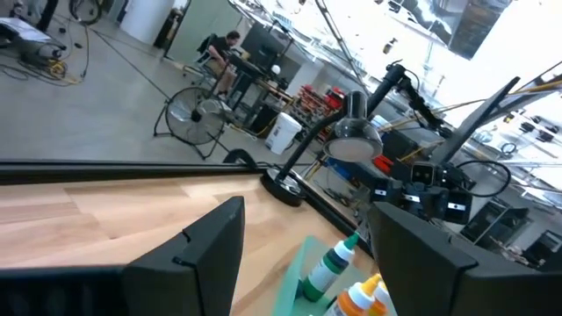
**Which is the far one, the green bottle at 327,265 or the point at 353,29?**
the point at 353,29

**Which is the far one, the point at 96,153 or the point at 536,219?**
the point at 536,219

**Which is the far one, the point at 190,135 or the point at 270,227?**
the point at 190,135

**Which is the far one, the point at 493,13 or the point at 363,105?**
the point at 493,13

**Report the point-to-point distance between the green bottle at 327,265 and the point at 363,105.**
0.4 m

